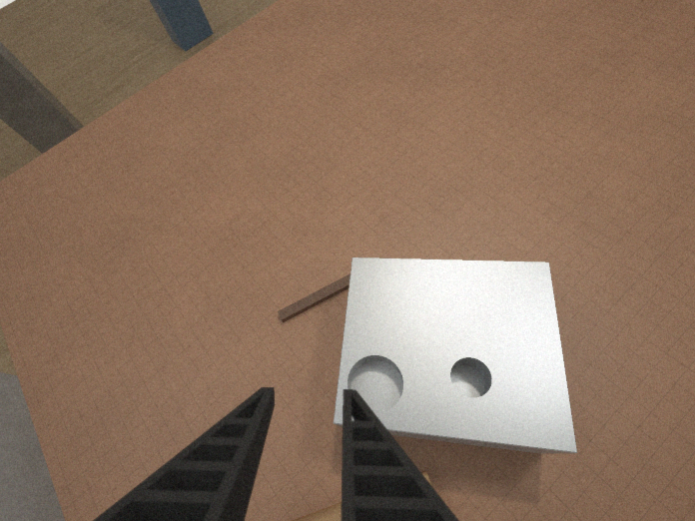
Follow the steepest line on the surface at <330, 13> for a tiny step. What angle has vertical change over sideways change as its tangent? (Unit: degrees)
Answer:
roughly 0 deg
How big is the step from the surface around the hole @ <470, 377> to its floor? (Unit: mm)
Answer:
roughly 21 mm
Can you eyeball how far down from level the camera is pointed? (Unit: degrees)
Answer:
roughly 61 deg
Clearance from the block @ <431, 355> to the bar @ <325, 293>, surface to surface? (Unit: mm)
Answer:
roughly 6 mm
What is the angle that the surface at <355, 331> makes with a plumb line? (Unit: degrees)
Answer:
roughly 90 deg
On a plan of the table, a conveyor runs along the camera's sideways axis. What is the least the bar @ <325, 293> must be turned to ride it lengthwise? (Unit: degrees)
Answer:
roughly 27 deg
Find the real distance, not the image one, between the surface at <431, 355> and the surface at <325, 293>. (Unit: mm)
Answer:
roughly 113 mm
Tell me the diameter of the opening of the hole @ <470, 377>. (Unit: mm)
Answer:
roughly 22 mm
